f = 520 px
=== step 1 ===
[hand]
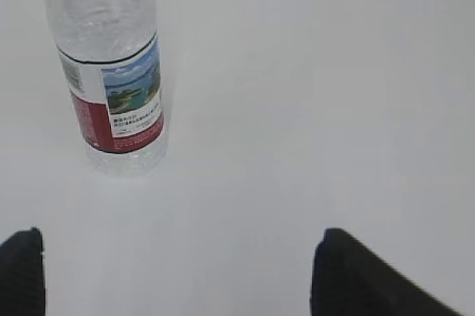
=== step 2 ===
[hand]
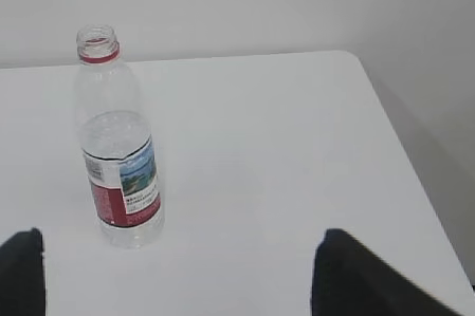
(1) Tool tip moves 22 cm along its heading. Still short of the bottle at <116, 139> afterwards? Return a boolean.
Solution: true
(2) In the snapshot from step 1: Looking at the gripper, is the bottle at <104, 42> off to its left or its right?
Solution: left
